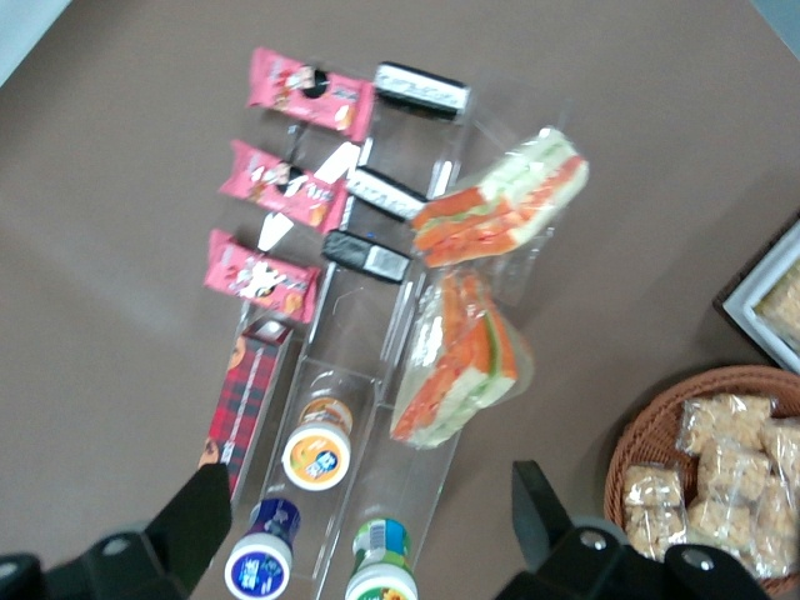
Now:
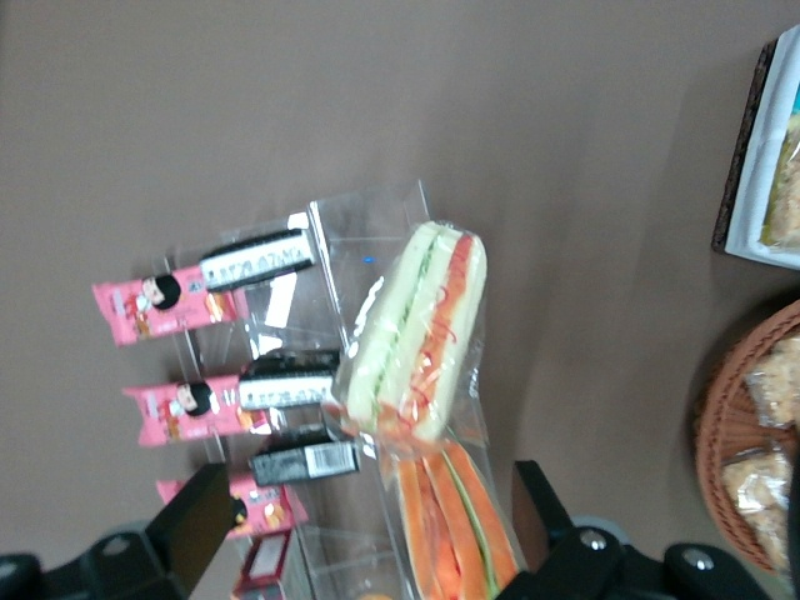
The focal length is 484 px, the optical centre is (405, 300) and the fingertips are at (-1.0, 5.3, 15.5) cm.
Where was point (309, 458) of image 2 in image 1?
[372, 254]
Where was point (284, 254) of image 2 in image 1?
[443, 95]
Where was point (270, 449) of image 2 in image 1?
[347, 232]
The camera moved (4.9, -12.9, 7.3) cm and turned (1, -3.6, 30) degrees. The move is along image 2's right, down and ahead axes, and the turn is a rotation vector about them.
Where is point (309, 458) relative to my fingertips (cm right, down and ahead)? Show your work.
Match in image 1: (372, 254)
Lens distortion: small
Without the rotation = (372, 254) rotated by (-1, 3.6, -30) degrees = (385, 277)
Disparity in y = 277 - 458 = -181 px
Pixels from centre = 277 - 300 = -23 px
Depth = (focal length * move down - pixels from centre * move ahead) / disparity = (484 * (-12.9) - (-23) * 7.3) / (-181) = (-6243.6 - (-167.9)) / (-181) = -6075.7 / (-181) = 33.6 cm
Right of the camera = (x - centre x) * depth / focal length = (309 - 405) * 33.6 / 484 = -6.7 cm
Down from the camera = (y - centre y) * depth / focal length = (458 - 300) * 33.6 / 484 = 11.0 cm
Offset = (right, down, depth) - fingertips = (-6.7, 11.0, 33.6) - (-1.0, 5.3, 15.5) = (-5.7, 5.7, 18.1) cm
Is that point where the fingertips would close? no
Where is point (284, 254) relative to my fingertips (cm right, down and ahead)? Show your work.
Match in image 1: (443, 95)
Lens distortion: small
Without the rotation = (443, 95) rotated by (-1, 3.6, -30) degrees = (367, 105)
Disparity in y = 105 - 254 = -149 px
Pixels from centre = 105 - 300 = -195 px
Depth = (focal length * move down - pixels from centre * move ahead) / disparity = (484 * (-12.9) - (-195) * 7.3) / (-149) = (-6243.6 - (-1423.5)) / (-149) = -4820.1 / (-149) = 32.3 cm
Right of the camera = (x - centre x) * depth / focal length = (284 - 405) * 32.3 / 484 = -8.1 cm
Down from the camera = (y - centre y) * depth / focal length = (254 - 300) * 32.3 / 484 = -3.1 cm
Offset = (right, down, depth) - fingertips = (-8.1, -3.1, 32.3) - (-1.0, 5.3, 15.5) = (-7.1, -8.4, 16.8) cm
Is that point where the fingertips would close? no
